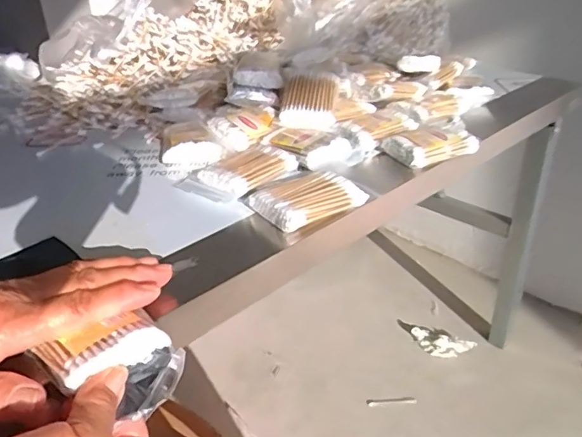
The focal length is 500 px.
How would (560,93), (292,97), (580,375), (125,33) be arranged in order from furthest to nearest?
1. (580,375)
2. (125,33)
3. (560,93)
4. (292,97)

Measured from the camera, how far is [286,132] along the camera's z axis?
499mm

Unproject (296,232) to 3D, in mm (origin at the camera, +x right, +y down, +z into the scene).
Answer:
(4, 10, 381)

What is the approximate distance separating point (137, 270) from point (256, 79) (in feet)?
1.067

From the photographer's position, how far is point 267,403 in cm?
80.9

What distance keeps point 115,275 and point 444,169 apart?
0.312 metres

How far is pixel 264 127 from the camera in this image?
52.0cm

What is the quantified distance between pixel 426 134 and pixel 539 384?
55.3 centimetres

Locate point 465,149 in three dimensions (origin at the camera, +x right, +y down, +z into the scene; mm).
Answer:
(165, -65, 478)

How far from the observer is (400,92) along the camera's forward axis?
575mm

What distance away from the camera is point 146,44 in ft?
2.337

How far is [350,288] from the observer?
1056 millimetres

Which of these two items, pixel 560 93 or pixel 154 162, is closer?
pixel 154 162

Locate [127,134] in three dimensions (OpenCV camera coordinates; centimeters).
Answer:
(-18.8, -9.7, 58.0)

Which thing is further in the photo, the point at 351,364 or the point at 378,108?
the point at 351,364

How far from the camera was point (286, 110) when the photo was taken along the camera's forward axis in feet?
1.729

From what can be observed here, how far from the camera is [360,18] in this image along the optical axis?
70.9 cm

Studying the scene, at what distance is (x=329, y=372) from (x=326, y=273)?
28.1cm

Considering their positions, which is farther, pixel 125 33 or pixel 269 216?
pixel 125 33

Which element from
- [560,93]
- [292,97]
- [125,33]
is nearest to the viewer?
[292,97]

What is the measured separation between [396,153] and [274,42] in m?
0.423

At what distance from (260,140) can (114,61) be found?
1.128 feet

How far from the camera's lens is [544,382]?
0.821 metres
